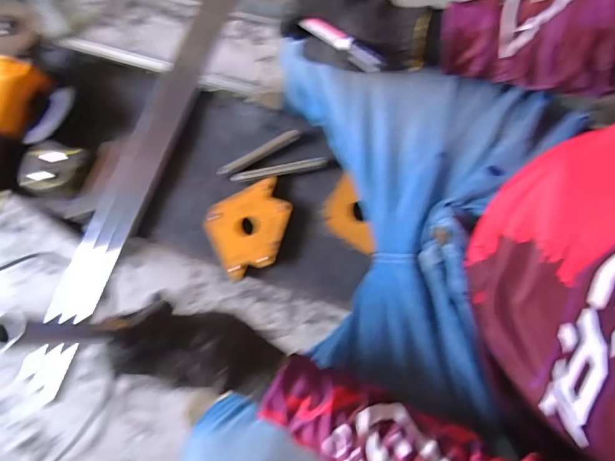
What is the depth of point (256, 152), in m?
0.619
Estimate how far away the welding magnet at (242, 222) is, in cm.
60.0
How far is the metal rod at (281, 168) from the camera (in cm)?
62.4
